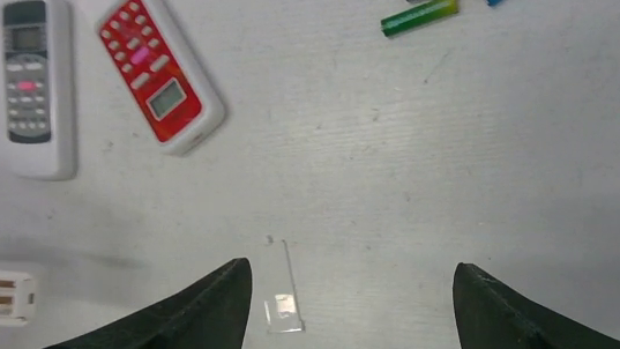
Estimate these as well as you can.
[request] Switching this landscape shot to portrait by rotating it 90 degrees to the right, is the long white remote control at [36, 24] below or above the green battery at [437, 9]?
[reply] Above
[request] Which way would a fan aimed from the green battery at [437, 9] at the long white remote control push the air, right or left as seen by the camera?
[reply] Left
